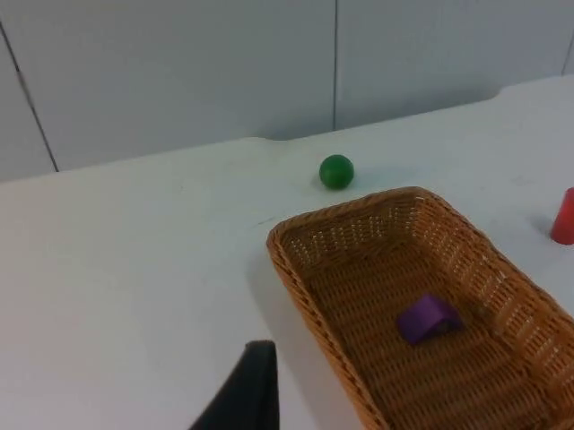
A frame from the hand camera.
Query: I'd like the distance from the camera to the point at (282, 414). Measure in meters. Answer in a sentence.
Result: From where the picture was taken, the point at (282, 414) is about 0.466 meters away.
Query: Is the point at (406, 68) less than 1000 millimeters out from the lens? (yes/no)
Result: yes
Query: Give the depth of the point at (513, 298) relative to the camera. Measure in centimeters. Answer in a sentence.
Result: In camera coordinates, the point at (513, 298) has a depth of 50.2 centimeters.
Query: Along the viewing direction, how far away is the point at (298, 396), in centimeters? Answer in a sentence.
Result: The point at (298, 396) is at a depth of 48.0 centimeters.
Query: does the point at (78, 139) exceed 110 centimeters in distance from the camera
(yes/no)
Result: no
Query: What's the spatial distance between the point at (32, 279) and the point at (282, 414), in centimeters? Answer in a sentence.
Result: distance from the point at (32, 279) to the point at (282, 414) is roughly 32.2 centimeters
